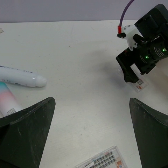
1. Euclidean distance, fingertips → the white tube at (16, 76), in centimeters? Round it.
33 centimeters
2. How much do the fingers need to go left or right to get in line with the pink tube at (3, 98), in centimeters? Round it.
left: 23 centimeters
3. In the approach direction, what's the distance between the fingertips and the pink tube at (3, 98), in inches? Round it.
4 inches
